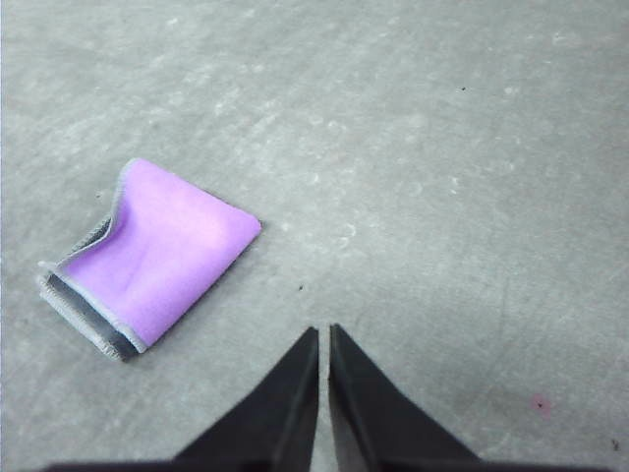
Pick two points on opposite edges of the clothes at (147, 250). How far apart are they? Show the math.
True size ≈ 12.8 cm
Edges: (78, 330), (201, 189)
Size in the image = √((201 − 78)² + (330 − 189)²) = 187 px
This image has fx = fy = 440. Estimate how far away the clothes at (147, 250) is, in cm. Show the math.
Depth = focal length × true size ÷ size in the image = 440 × 12.8 ÷ 187 = 30.1 cm
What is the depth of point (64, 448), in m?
0.27
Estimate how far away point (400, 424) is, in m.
0.08
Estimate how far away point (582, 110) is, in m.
0.37
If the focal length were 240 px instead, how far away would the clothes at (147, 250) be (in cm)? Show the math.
Depth = focal length × true size ÷ size in the image = 240 × 12.8 ÷ 187 = 16.4 cm
